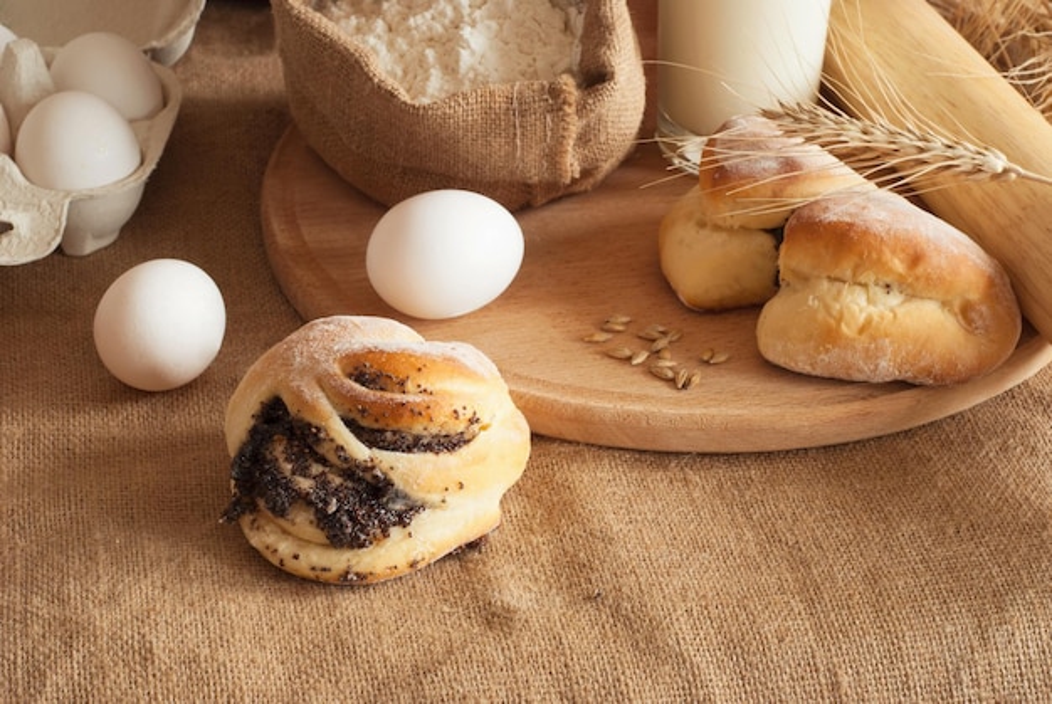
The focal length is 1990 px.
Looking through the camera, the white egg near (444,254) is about 71.1 cm away.
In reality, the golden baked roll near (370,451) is 9.7 cm wide.
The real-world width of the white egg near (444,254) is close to 4.5 cm.
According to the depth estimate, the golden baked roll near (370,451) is 63.8 cm from the camera.
